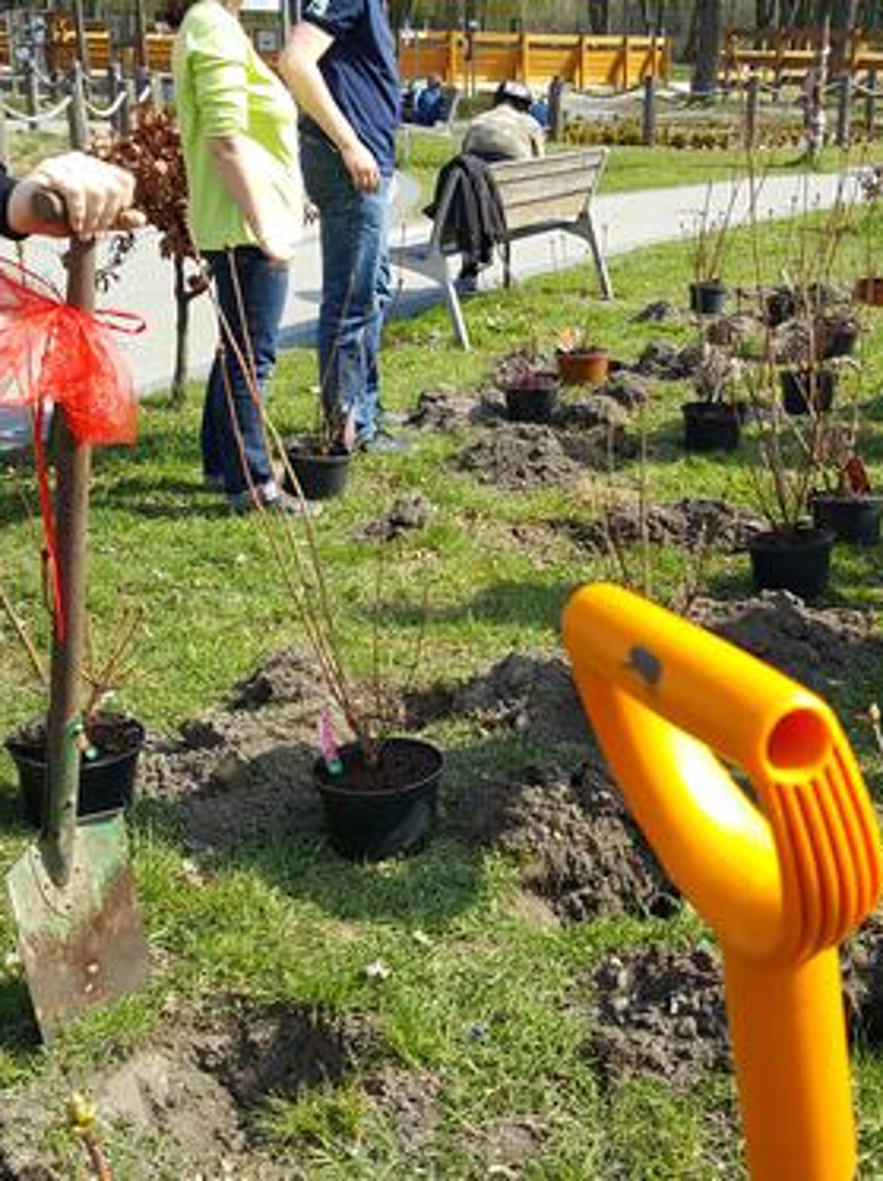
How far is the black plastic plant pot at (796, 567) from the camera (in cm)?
464.8
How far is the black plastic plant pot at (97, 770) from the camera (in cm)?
321.5
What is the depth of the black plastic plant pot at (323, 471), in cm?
548.2
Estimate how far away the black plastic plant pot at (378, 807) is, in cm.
311.1
